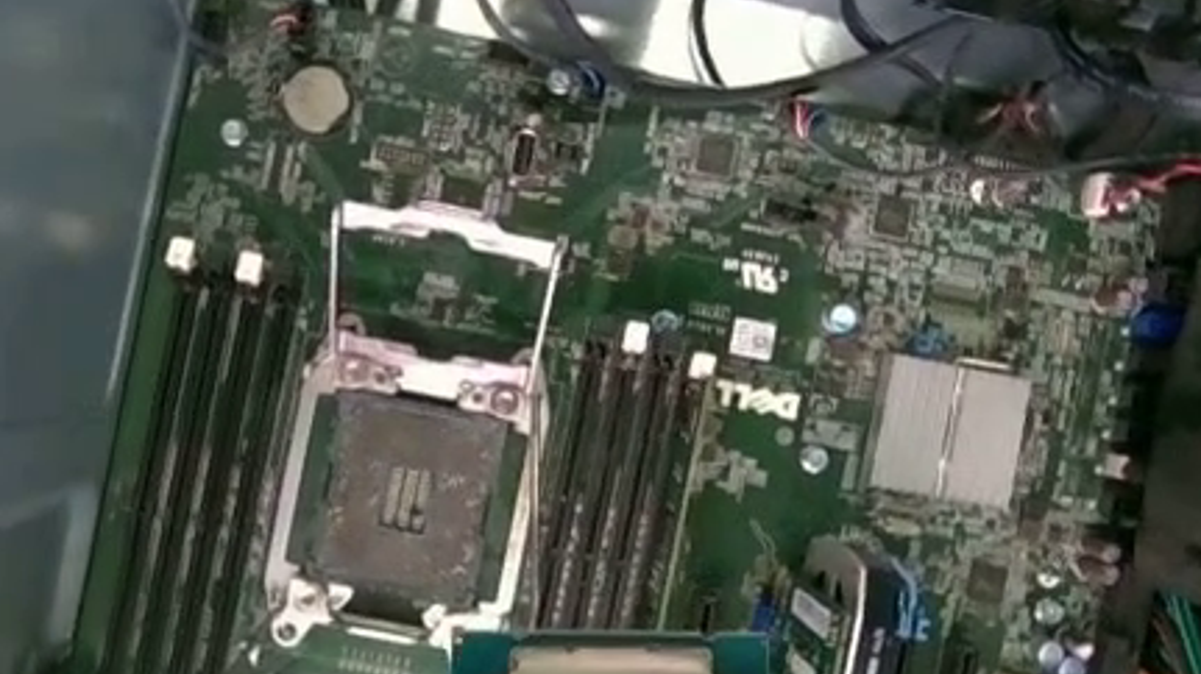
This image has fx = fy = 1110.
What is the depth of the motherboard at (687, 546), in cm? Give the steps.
Real size ≈ 30.8 cm
Endpoints: (118, 442), (1097, 622)
Apparent size = √((1097 − 118)² + (622 − 442)²) = 995 px
Depth = focal length × real size / apparent size = 1110 × 30.8 / 995 = 34.4 cm
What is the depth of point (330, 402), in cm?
33.6
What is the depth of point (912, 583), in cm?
32.8
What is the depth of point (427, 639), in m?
0.332
